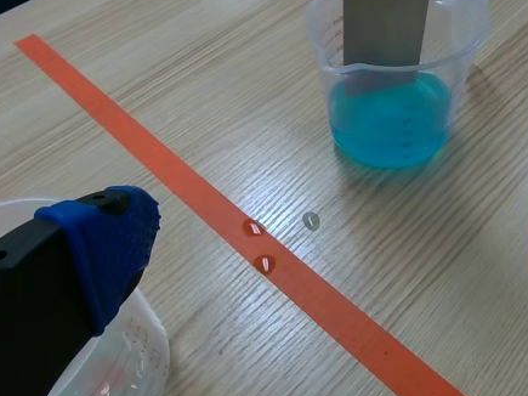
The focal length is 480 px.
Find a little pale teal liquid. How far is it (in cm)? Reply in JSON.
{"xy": [393, 126], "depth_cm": 26.0}
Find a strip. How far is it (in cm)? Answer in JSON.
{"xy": [423, 389], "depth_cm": 21.2}
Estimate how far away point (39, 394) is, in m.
0.079
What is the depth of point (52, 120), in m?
0.354
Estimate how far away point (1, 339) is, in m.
0.071
